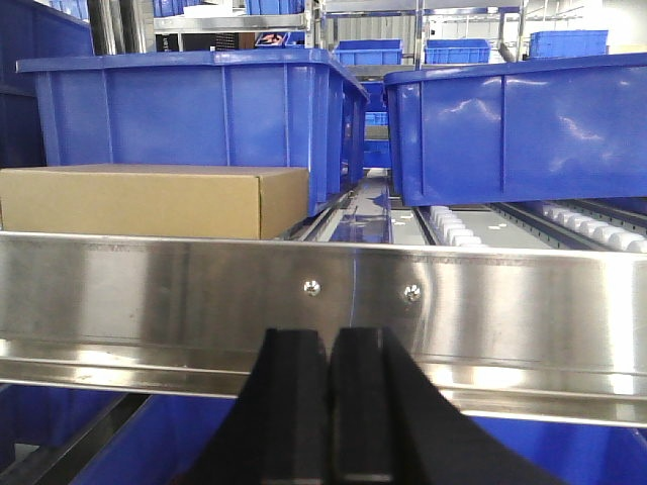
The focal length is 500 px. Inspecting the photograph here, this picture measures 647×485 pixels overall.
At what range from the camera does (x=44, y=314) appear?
314 mm

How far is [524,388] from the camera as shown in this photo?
286 mm

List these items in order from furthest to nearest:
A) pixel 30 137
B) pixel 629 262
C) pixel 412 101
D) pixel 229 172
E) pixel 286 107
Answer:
1. pixel 30 137
2. pixel 412 101
3. pixel 286 107
4. pixel 229 172
5. pixel 629 262

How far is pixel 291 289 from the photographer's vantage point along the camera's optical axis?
291 millimetres

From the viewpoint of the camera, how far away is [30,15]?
0.844 metres

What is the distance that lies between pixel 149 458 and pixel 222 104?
564mm

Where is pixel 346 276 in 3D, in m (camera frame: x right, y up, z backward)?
(0.013, -0.029, -0.285)

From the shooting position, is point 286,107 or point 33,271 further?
point 286,107

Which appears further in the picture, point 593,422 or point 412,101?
point 412,101

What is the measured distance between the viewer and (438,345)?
0.286 meters

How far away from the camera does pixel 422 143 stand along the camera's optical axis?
61.4cm

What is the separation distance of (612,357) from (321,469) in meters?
0.262

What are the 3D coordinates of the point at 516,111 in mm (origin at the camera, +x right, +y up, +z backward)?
(231, 137, -603)

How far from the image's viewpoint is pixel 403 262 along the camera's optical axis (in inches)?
10.98

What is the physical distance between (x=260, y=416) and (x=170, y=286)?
231 millimetres

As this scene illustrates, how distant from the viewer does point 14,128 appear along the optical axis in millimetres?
813

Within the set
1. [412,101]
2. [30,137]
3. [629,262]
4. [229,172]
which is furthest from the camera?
[30,137]

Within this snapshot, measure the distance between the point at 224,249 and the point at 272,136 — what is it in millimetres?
251

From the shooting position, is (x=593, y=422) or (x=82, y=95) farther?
(x=82, y=95)

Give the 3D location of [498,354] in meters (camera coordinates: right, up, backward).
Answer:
(0.099, -0.072, -0.283)

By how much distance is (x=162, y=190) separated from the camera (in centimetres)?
38.2
